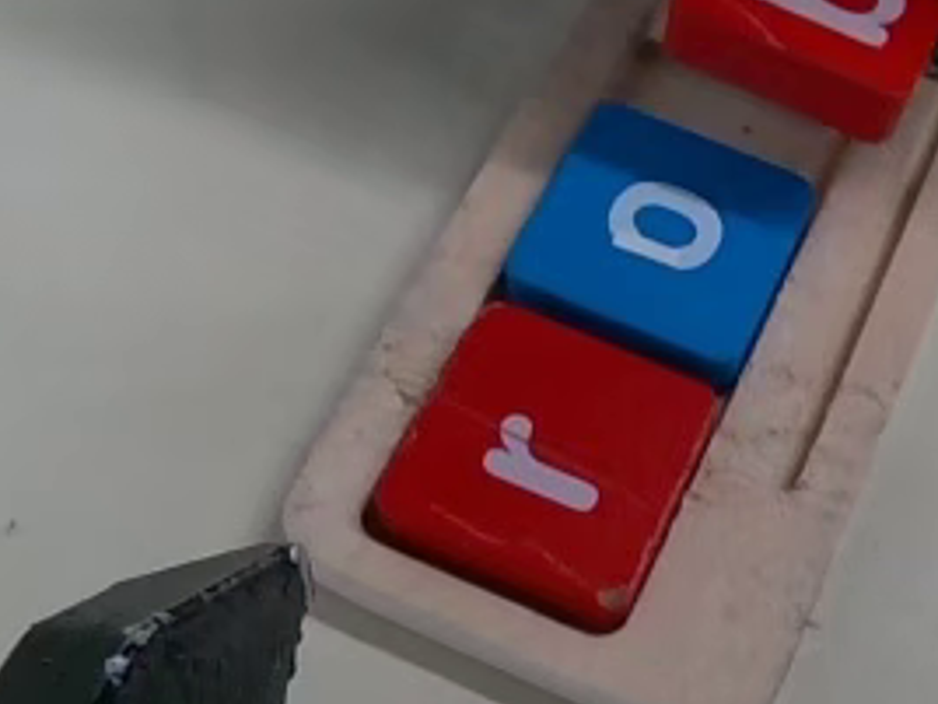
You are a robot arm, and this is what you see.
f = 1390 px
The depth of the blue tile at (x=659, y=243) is 7 in.
